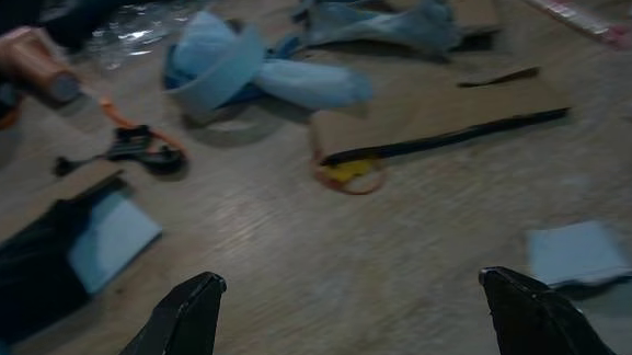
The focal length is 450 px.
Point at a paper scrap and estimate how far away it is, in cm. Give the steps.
Location: (578, 253)
Endpoints: (529, 266), (623, 250)
Span in pixels = sqrt((623 - 529)^2 + (266 - 250)^2) = 95 px
Physical span ≈ 4.2 cm
Distance from the camera = focal length * physical span / span in pixels = 450 * 4.2 / 95 = 19.9 cm
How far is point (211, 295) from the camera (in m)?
0.099
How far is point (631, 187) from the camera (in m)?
0.218
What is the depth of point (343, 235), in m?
0.238
